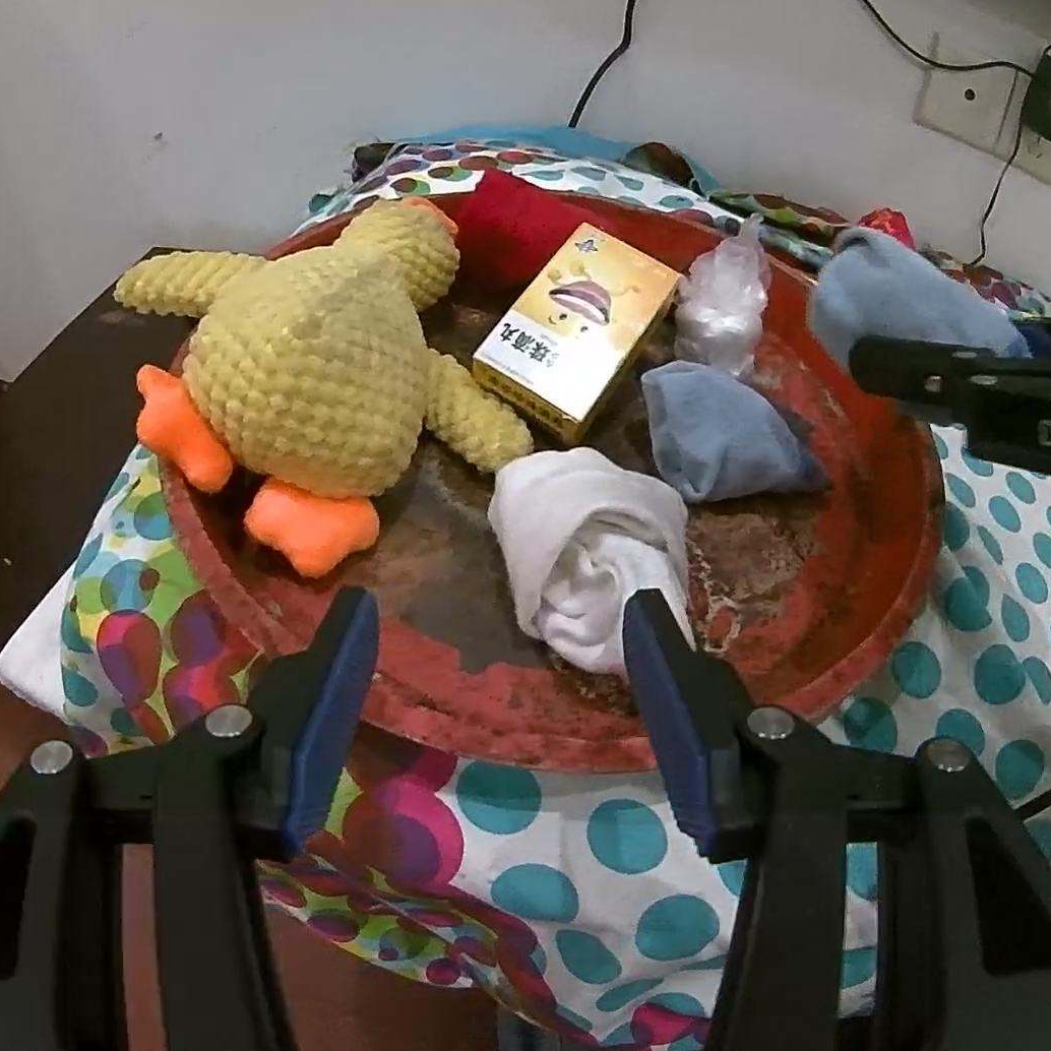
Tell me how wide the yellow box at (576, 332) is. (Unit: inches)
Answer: Just about 2.2 inches.
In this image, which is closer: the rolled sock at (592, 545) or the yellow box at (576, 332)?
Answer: The closer one is the rolled sock.
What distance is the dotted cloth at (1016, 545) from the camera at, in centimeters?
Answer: Estimated at 23.2 centimeters.
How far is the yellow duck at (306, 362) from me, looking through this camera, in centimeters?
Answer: I'd say 18.0 centimeters.
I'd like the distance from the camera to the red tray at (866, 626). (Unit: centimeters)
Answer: Estimated at 17.3 centimeters.
